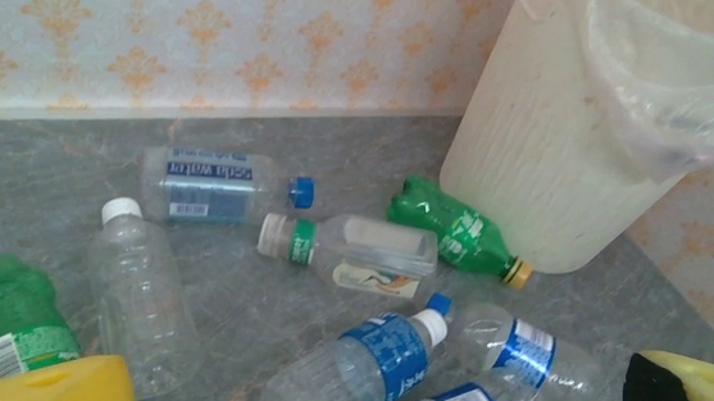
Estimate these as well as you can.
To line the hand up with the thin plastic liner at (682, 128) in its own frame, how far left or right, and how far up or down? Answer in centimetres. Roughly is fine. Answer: right by 25 cm; down by 6 cm
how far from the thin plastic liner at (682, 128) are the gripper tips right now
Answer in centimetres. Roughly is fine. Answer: 42 cm
